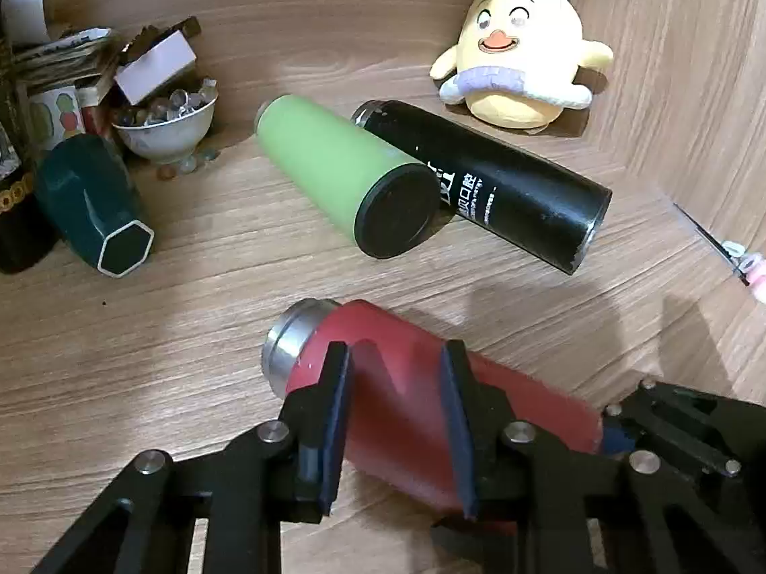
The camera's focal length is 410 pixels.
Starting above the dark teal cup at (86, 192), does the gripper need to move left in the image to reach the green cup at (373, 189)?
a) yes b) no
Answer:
b)
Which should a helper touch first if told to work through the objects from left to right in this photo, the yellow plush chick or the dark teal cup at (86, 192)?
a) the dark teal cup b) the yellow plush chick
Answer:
a)
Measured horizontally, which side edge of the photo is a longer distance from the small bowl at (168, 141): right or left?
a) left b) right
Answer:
b)
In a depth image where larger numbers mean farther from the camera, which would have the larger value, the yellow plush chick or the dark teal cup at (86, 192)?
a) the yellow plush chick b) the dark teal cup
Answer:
a)
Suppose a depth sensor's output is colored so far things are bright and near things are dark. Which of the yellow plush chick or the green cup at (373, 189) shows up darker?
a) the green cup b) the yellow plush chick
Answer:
a)
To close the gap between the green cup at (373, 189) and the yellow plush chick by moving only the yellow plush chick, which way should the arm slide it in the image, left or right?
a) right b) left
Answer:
b)
